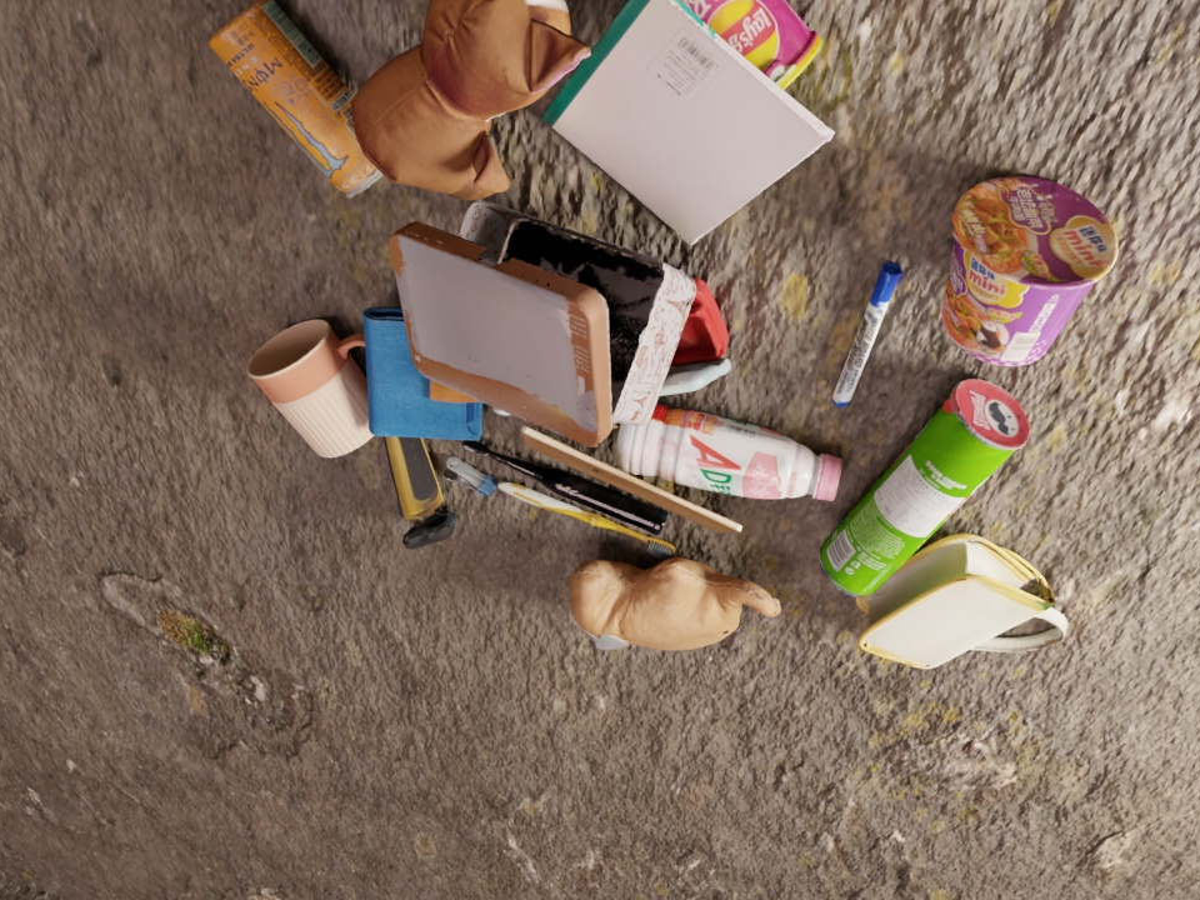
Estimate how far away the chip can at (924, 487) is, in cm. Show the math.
Opposite edges: (826, 576), (1009, 393)
Real size across the view ≈ 22.3 cm
Size in the image = √((1009 − 826)² + (576 − 393)²) = 259 px
Focal length ≈ 1150 px
Depth = focal length × real size ÷ size in the image = 1150 × 22.3 ÷ 259 = 99.0 cm
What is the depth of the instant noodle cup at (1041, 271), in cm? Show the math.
Opposite edges: (1025, 176), (1025, 366)
Real size across the view ≈ 13.4 cm
Size in the image = 366 − 176 = 190 px
Depth = focal length × real size ÷ size in the image = 1150 × 13.4 ÷ 190 = 81.1 cm
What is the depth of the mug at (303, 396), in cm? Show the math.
Opposite edges: (318, 318), (319, 456)
Real size across the view ≈ 12.9 cm
Size in the image = √((319 − 318)² + (456 − 318)²) = 138 px
Depth = focal length × real size ÷ size in the image = 1150 × 12.9 ÷ 138 = 107.5 cm
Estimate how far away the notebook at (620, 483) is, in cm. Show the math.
Opposite edges: (521, 433), (735, 532)
Real size across the view ≈ 21.7 cm
Size in the image = √((735 − 521)² + (532 − 433)²) = 236 px
Depth = focal length × real size ÷ size in the image = 1150 × 21.7 ÷ 236 = 105.7 cm
